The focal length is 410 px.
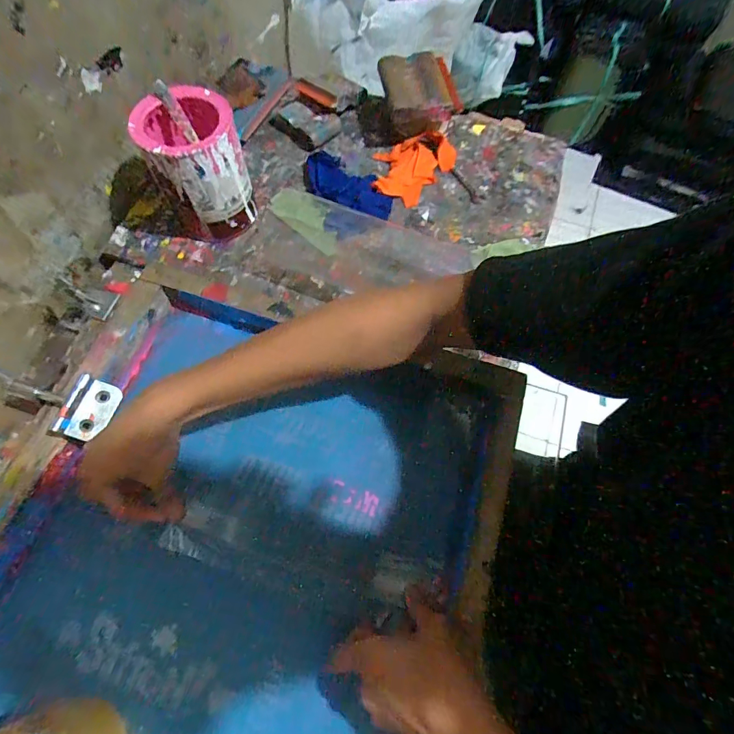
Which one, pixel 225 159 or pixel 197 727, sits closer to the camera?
pixel 197 727

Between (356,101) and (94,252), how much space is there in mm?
453

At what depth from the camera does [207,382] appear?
34.6 centimetres

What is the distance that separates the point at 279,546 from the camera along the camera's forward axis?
1.313 feet

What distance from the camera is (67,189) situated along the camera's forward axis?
48.7cm

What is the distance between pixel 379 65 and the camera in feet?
2.075

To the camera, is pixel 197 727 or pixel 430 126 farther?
pixel 430 126

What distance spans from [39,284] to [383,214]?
434 mm

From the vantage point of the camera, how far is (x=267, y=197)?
1.919ft

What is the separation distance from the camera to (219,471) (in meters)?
0.427

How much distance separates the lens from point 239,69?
618 millimetres

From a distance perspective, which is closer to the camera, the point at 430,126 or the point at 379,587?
the point at 379,587

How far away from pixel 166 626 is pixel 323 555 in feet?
0.496

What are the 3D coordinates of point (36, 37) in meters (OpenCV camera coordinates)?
(-0.326, -0.326, 0.404)

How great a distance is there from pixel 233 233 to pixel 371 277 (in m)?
0.196

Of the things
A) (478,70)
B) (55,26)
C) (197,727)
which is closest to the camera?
(197,727)

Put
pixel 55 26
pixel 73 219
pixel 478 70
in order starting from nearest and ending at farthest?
pixel 55 26 → pixel 73 219 → pixel 478 70

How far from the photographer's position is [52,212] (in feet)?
1.567

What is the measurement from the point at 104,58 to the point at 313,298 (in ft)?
1.199

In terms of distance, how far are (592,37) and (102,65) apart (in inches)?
64.03

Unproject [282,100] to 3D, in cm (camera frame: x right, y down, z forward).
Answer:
(-13.4, -42.0, 64.4)

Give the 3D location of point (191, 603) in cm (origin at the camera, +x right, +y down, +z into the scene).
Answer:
(-16.2, 21.9, 37.9)

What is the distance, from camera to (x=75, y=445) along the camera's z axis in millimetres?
413
